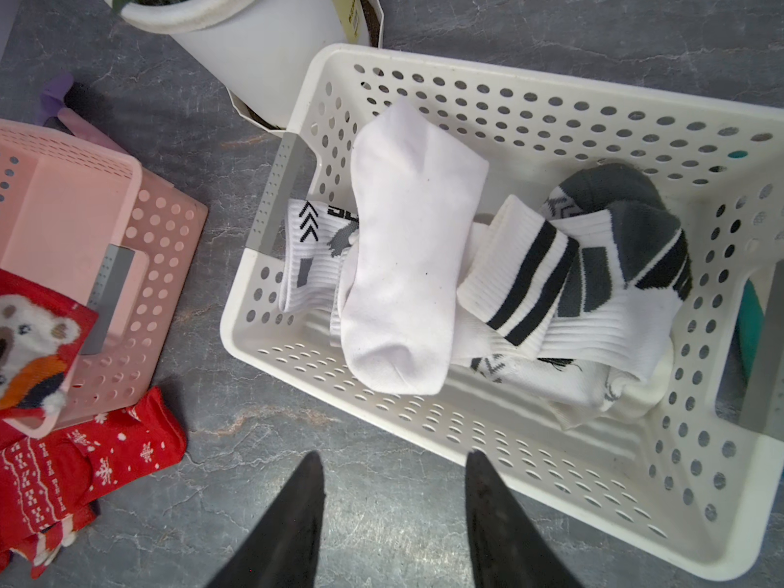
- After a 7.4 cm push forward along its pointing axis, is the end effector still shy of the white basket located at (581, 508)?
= No
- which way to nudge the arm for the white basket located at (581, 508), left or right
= right
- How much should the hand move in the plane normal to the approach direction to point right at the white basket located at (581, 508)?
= Right 9.0 cm, down 7.2 cm
